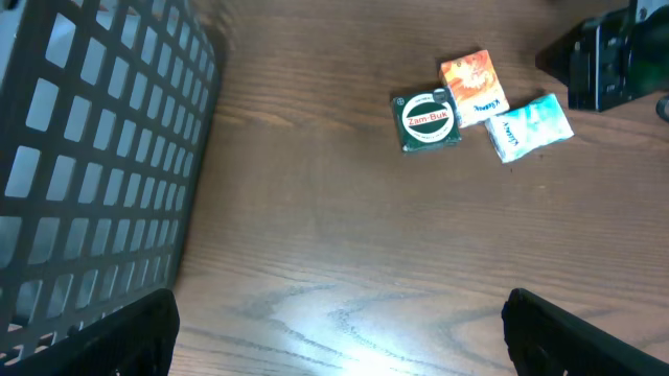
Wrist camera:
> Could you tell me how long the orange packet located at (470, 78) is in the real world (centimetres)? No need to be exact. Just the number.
7
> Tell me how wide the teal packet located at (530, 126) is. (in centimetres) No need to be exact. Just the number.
4
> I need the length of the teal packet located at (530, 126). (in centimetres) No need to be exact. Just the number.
8
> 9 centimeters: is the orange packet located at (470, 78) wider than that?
No
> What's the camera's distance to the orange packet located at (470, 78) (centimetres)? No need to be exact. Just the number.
37
